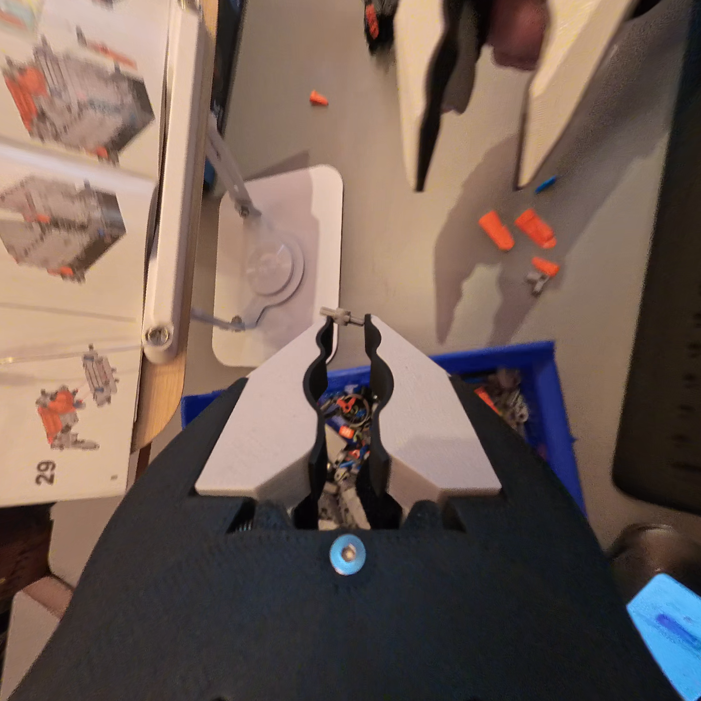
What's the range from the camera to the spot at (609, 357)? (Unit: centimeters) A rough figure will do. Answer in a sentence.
From where the picture was taken, the spot at (609, 357) is about 24 cm away.
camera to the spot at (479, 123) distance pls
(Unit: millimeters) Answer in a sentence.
Relative to the camera, the spot at (479, 123) sits at a depth of 280 mm.
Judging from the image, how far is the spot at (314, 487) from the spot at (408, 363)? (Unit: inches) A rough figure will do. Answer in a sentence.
distance from the spot at (314, 487) to the spot at (408, 363) is roughly 2 in
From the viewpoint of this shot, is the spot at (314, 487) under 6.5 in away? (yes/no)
Yes
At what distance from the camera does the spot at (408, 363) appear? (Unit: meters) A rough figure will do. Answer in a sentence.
The camera is separated from the spot at (408, 363) by 0.10 m.
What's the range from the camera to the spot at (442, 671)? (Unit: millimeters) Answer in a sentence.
The spot at (442, 671) lies at roughly 38 mm from the camera.
